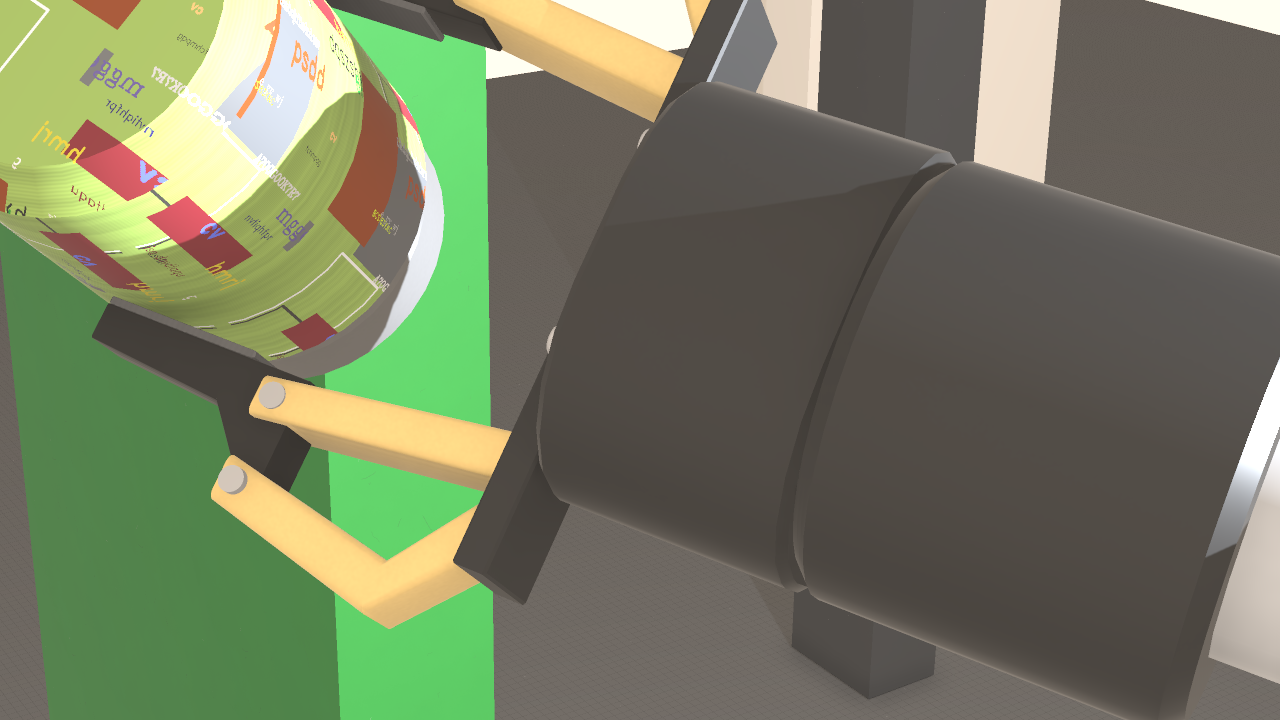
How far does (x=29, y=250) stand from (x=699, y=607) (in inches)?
53.43

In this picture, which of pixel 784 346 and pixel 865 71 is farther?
pixel 865 71

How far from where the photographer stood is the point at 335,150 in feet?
1.161

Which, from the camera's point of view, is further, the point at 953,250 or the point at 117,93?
the point at 117,93

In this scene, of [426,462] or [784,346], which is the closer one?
[784,346]

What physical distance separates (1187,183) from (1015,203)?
4.379 m

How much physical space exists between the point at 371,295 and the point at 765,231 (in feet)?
0.329

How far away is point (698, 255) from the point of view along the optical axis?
0.313m

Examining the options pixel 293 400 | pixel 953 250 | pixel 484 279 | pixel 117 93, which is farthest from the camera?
pixel 484 279

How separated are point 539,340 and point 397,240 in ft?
10.711

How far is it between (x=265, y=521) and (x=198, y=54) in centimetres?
7.4

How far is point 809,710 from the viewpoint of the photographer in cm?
255.8

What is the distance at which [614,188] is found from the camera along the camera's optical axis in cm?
443.7

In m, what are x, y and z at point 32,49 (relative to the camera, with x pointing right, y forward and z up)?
(-0.094, 0.329, 0.048)

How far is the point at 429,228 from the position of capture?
40.2 cm

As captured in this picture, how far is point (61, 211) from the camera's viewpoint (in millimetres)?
325

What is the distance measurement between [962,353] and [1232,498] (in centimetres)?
4.1

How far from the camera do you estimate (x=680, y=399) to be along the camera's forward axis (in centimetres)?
30.9

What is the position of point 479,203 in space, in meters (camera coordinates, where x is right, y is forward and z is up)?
(-0.092, 1.225, 0.090)

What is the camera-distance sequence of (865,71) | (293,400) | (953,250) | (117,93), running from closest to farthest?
(953,250) < (117,93) < (293,400) < (865,71)

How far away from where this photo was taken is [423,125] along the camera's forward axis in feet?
3.892

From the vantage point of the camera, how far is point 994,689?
2609mm

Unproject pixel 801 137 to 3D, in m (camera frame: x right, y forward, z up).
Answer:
(0.024, 0.321, 0.034)
